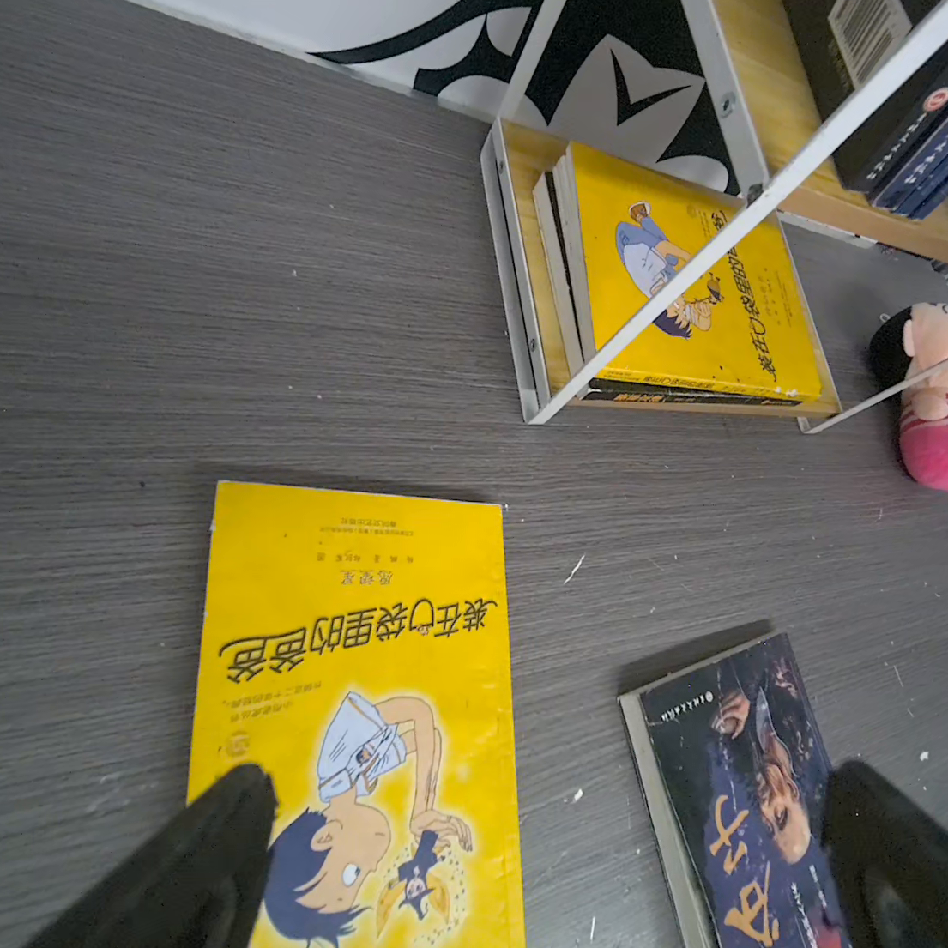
Operator: How far should the end effector advance along its axis to be level with the dark book at (x=852, y=19)? (Unit: millimeters)
Robot: 204
Operator: How should I move — left/right, up/down — so the gripper aims at the dark book at (x=852, y=19)? (Unit: millimeters)
Robot: 120 to the right; 133 up
Operator: Left of the end effector or right of it, where's the yellow book at (x=354, y=673)?
Robot: left
